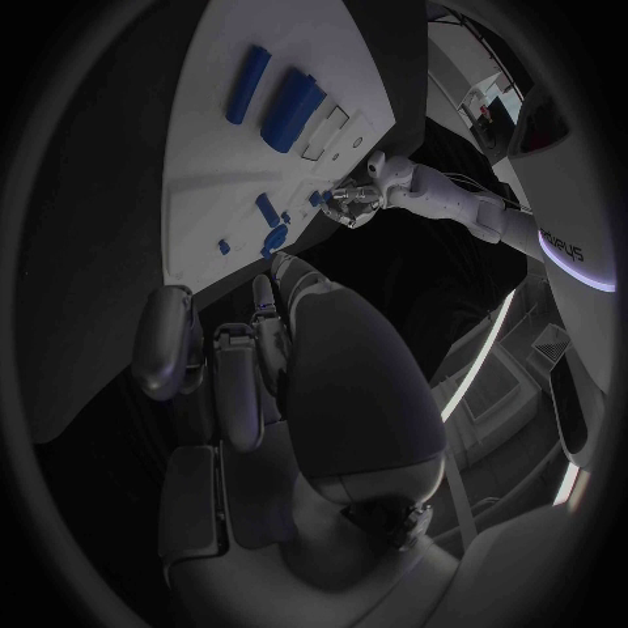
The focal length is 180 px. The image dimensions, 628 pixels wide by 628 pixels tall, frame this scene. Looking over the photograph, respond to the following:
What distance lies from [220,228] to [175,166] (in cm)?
9.6

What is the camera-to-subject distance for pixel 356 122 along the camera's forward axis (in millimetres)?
199

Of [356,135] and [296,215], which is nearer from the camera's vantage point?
[356,135]

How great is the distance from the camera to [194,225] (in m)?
0.15

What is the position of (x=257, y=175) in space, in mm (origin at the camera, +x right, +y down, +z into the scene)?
(-62, -129, 179)

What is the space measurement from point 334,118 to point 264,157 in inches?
3.49

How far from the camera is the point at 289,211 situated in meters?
0.33

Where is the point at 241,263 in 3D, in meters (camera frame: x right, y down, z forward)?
(-0.148, -0.086, 0.361)

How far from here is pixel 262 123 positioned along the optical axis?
12.7 centimetres

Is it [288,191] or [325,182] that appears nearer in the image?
[288,191]

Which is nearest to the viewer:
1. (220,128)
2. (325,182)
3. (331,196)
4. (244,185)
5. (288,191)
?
(220,128)

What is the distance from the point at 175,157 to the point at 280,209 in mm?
219

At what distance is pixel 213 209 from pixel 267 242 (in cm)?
19.8

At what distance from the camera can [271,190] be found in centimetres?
21.3

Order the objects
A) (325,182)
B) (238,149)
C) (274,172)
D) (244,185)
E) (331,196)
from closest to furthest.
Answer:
(238,149), (244,185), (274,172), (325,182), (331,196)

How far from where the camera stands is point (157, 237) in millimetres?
143

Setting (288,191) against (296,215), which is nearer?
(288,191)

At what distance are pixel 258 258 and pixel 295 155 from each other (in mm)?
250

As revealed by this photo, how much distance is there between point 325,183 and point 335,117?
6.95 inches

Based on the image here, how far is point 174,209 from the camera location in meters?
0.12

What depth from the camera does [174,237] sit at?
0.14 m

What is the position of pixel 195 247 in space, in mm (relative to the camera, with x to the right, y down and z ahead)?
(-139, -63, 183)

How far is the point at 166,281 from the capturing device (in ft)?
0.65
